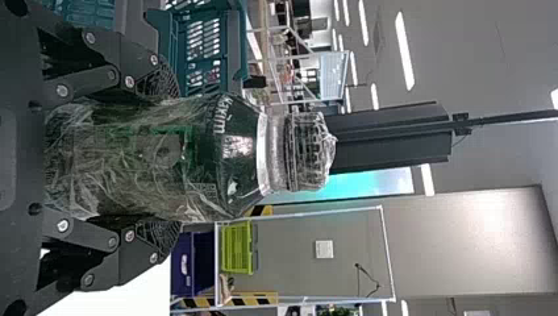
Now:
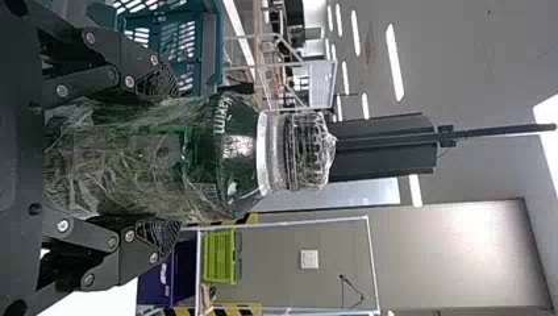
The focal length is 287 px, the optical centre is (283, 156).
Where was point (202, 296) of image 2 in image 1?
[221, 286]
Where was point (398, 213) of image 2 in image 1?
[411, 203]
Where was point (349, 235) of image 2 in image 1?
[363, 224]
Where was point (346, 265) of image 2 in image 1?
[361, 254]
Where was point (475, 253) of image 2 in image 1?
[491, 241]
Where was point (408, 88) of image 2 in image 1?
[419, 78]
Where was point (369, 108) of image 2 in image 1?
[378, 98]
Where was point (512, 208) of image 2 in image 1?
[528, 196]
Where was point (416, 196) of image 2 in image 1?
[428, 186]
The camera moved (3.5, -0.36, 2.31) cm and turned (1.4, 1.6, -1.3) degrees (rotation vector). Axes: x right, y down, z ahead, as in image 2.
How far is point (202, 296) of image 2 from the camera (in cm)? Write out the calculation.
Same point in image 1: (221, 286)
Lens distortion: small
With the camera's turn undone = (221, 286) rotated by (-1.4, -1.6, 1.3) degrees = (209, 294)
Shift in x = 209 - 202 = 7 px, too small to triangulate
Depth ≈ 175.9 cm
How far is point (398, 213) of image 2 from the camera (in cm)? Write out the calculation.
Same point in image 1: (411, 203)
Lens distortion: small
With the camera's turn undone = (411, 203) rotated by (-1.4, -1.6, 1.3) degrees = (401, 212)
Shift in x = 401 - 398 = 3 px, too small to triangulate
Depth ≈ 205.8 cm
